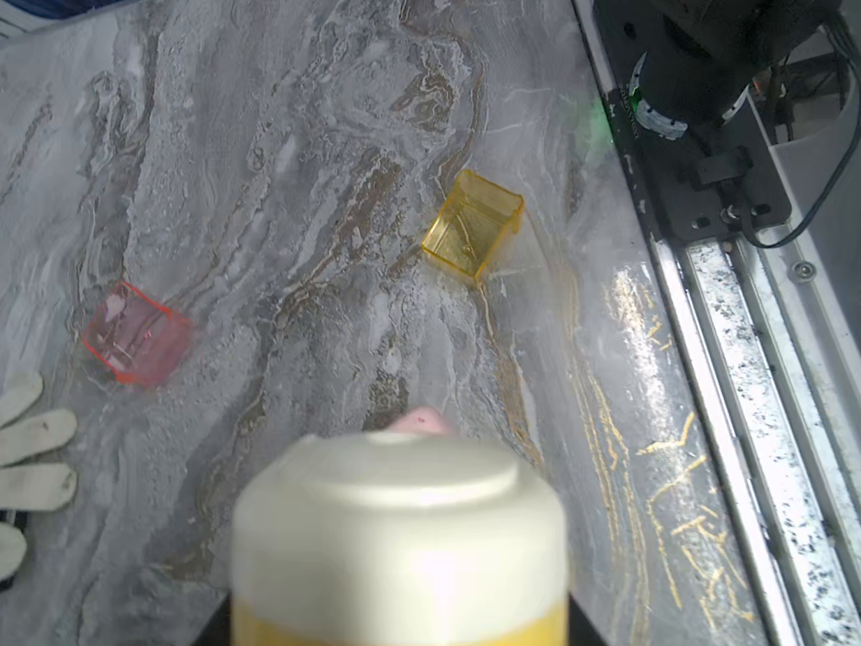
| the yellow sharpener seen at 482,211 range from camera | 33.3cm |
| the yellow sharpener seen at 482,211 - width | 5.0cm |
